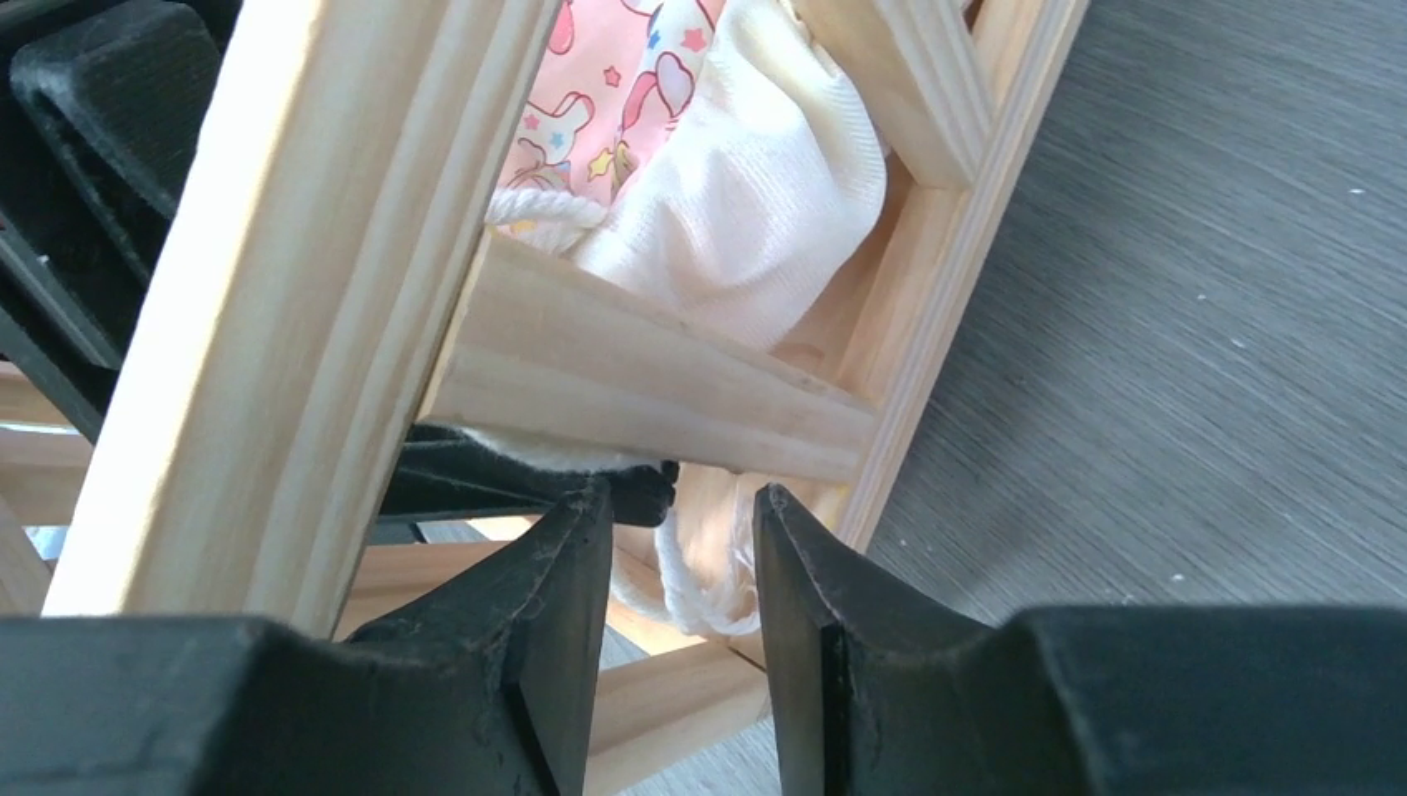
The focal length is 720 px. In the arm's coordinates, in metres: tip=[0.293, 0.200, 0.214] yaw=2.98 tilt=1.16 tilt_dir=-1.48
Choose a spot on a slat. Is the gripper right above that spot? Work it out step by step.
Slat: pixel (369, 92)
Going straight down, the gripper lands at: (680, 493)
Gap right in the picture ≈ 0.019 m (measured parallel to the ground, though from here the point appears left of the landing spot)
Gap up in the picture ≈ 0.031 m
Picture right, in the arm's axes = (cos(yaw), sin(yaw)) = (cos(2.98), sin(2.98)) = (-0.987, 0.161)
Picture up, in the arm's axes = (-sin(yaw), cos(yaw)) = (-0.161, -0.987)
Move = gap right × picture right + gap up × picture up = 0.019 × (-0.987, 0.161) + 0.031 × (-0.161, -0.987) = (-0.024, -0.028) m
Target = tip + move = (0.293, 0.200) + (-0.024, -0.028) = (0.269, 0.172) m
Length of the move = √((-0.024)² + (-0.028)²) = 0.037 m
Lined up (within 0.02 m)? 0.037 ≥ 0.02, so no
